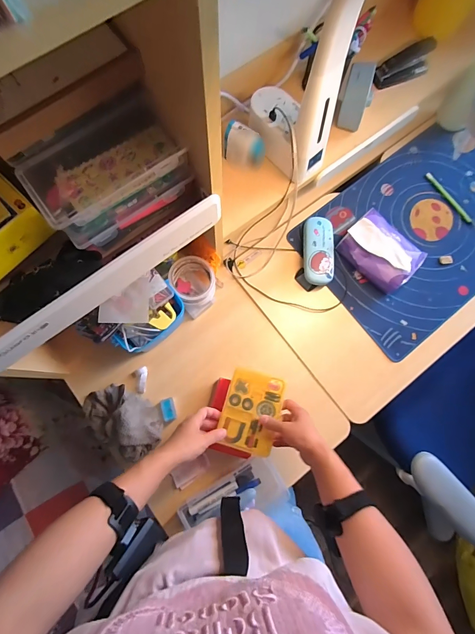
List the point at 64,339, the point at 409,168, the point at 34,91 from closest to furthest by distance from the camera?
the point at 34,91
the point at 64,339
the point at 409,168

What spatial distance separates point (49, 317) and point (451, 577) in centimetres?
151.3

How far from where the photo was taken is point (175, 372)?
694 millimetres

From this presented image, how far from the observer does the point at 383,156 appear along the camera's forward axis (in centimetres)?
82.1

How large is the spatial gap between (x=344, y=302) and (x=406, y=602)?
51.6 centimetres

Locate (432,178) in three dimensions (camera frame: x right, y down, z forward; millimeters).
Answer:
(464, -328, 785)

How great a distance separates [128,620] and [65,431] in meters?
0.72

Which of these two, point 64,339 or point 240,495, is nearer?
point 240,495

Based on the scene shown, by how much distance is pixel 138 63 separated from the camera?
14.69 inches

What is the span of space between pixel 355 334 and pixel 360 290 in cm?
10.3

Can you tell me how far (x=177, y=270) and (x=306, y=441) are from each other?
0.41 metres

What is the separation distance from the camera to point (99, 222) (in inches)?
16.83

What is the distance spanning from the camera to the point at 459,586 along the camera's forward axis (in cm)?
112.2

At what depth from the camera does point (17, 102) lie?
345 millimetres

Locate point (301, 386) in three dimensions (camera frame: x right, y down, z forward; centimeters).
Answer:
(13.3, 14.5, 68.9)

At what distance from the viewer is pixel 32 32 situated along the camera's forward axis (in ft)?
0.59

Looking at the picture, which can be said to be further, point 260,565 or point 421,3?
point 421,3

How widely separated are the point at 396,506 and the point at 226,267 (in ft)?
3.63

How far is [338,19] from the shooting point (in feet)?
1.28

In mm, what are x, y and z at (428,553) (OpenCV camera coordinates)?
(686, 848, 1188)

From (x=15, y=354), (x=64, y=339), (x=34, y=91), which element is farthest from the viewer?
(x=64, y=339)

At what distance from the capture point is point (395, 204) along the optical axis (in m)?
0.79

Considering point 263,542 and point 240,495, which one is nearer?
point 263,542
